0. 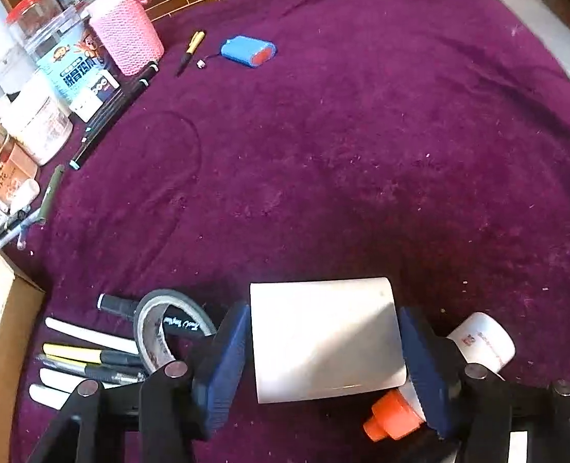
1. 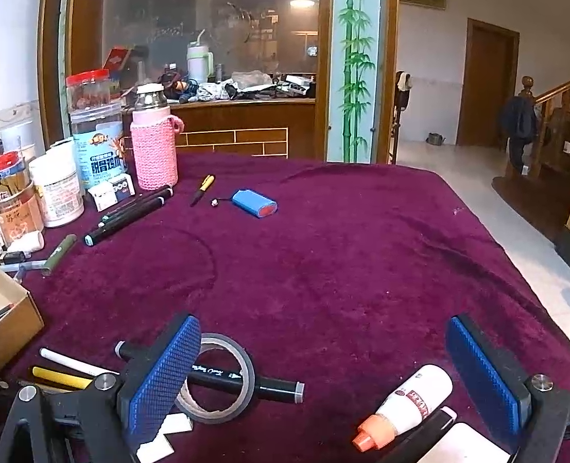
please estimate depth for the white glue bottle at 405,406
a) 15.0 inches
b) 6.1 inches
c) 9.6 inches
b
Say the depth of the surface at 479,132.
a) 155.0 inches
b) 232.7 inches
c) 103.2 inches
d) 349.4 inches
a
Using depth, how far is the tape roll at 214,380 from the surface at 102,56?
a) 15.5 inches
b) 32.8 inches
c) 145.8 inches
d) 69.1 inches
d
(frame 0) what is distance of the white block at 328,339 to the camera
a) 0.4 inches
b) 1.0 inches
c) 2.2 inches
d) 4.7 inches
d
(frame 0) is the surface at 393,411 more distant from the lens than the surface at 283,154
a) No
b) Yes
a
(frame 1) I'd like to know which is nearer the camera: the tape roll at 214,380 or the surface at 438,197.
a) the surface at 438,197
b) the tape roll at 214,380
b
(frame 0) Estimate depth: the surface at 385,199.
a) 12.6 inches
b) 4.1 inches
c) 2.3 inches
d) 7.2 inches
d
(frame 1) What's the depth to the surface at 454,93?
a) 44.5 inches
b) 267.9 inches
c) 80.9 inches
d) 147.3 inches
d
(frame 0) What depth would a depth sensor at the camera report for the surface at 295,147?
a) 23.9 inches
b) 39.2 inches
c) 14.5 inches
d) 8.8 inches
d
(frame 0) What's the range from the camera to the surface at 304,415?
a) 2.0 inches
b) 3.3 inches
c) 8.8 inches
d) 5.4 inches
d
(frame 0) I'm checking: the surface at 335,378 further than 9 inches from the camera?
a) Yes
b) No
b
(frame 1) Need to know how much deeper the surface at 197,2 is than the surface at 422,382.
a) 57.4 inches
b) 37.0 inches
b
